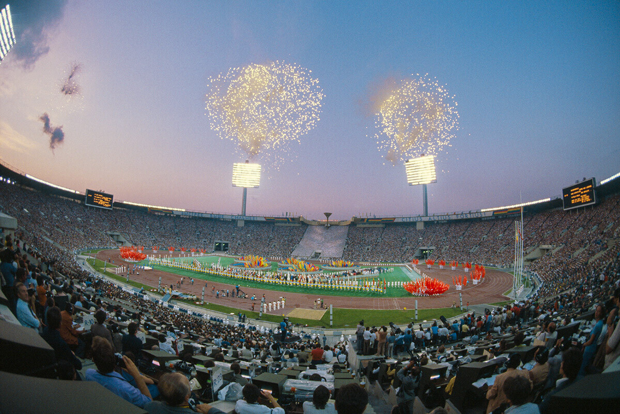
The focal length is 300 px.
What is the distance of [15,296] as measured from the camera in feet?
20.1

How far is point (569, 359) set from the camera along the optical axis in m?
4.11

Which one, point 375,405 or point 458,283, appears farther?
point 458,283

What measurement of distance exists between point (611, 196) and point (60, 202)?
105 meters

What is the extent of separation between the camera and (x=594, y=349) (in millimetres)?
5633

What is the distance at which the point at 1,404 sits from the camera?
154 cm

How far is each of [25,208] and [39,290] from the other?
2461 inches

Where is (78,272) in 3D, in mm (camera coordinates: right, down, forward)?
(-20481, 5790, 26594)

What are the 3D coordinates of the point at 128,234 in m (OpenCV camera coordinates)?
(-46.22, 7.06, 76.62)

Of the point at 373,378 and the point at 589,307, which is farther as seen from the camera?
the point at 589,307

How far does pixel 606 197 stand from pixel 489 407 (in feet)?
198

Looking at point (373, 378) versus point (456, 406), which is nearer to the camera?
point (456, 406)

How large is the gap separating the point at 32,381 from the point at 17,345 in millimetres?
736

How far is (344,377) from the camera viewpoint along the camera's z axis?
7.21 meters

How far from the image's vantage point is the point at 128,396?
10.8ft

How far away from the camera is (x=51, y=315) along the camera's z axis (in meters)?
4.38

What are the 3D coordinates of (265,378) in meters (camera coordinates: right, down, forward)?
(-0.87, 3.37, 5.90)

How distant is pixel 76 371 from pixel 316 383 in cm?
427

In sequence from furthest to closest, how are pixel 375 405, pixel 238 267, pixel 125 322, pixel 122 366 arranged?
1. pixel 238 267
2. pixel 125 322
3. pixel 375 405
4. pixel 122 366

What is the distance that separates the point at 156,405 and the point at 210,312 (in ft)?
81.5

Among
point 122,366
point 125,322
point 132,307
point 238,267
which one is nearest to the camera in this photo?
point 122,366

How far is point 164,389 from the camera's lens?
2854 millimetres

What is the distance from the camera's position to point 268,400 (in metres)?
4.80
